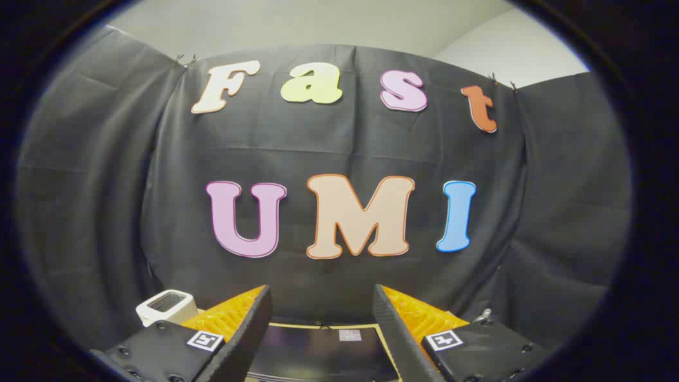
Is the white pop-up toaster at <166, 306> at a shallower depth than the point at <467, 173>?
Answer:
Yes.
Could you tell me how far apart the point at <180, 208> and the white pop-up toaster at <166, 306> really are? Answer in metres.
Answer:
0.411 metres.
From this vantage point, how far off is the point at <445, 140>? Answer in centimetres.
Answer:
71.7 centimetres.
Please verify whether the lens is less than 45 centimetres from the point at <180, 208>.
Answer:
No.
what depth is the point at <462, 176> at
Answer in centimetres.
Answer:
71.7 centimetres.
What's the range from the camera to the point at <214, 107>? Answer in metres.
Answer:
0.645 metres.
